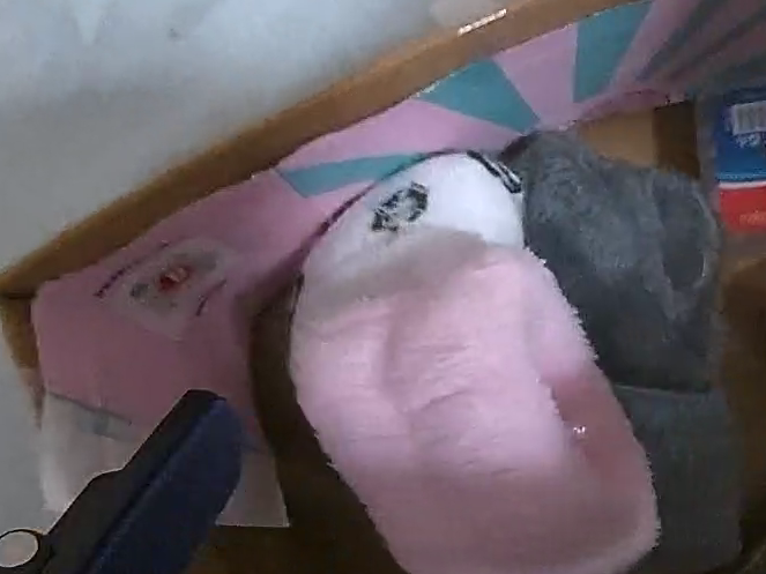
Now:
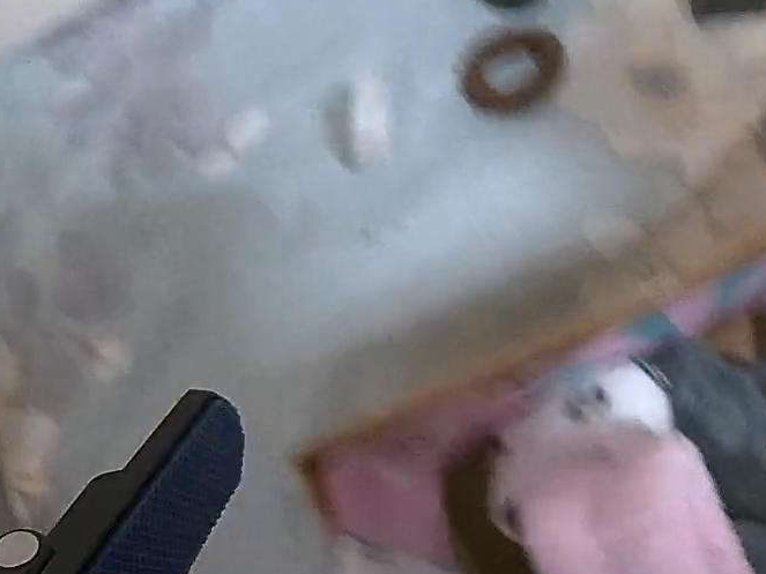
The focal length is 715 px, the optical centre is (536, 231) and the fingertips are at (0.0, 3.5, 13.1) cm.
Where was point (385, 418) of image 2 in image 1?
[89, 220]
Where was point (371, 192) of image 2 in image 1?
out of view
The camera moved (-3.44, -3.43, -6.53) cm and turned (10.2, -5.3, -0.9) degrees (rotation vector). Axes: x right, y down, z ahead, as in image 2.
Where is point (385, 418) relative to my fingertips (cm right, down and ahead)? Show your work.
Match in image 1: (89, 220)
Lens distortion: too large to triangulate
Depth by eye ~ 19.5 cm
Right of the camera ~ -4.3 cm
Down from the camera ~ 5.3 cm
Offset = (right, down, depth) - fingertips = (-4.3, 5.3, 19.5) - (0.0, 3.5, 13.1) = (-4.3, 1.8, 6.4) cm
Between the fingers? no
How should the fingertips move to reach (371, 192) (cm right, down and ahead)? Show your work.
Match in image 1: out of view, so can't triangulate
Depth by eye ~ 32.7 cm
Right of the camera ~ -7.7 cm
Down from the camera ~ -1.8 cm
Offset = (right, down, depth) - fingertips = (-7.7, -1.8, 32.7) - (0.0, 3.5, 13.1) = (-7.7, -5.3, 19.6) cm
Between the fingers? no
